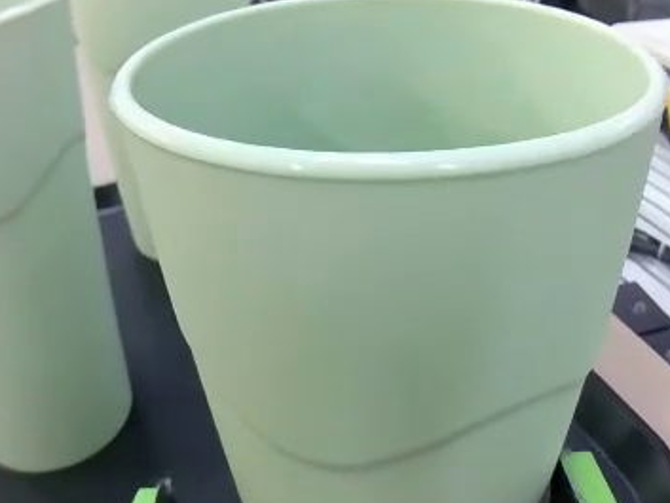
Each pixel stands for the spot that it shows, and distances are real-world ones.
Q1. Judging from the image, how far is the spot at pixel <353, 97> from the spot at pixel <0, 230>?
A1. 10.5 cm

Q2. Tell me how far into the scene the spot at pixel <147, 465> sits, measured from the camera.
A2. 23.5 cm

Q3. Taking depth into account, what's the distance between the spot at pixel <374, 325> and the spot at pixel <92, 342>?
A3. 16.5 cm

Q4. So how far is the spot at pixel <147, 465> from the spot at pixel <135, 447>?
A4. 1.1 cm

Q5. how about the spot at pixel <374, 325>, is it farther than 10 cm from the camera
A5. No

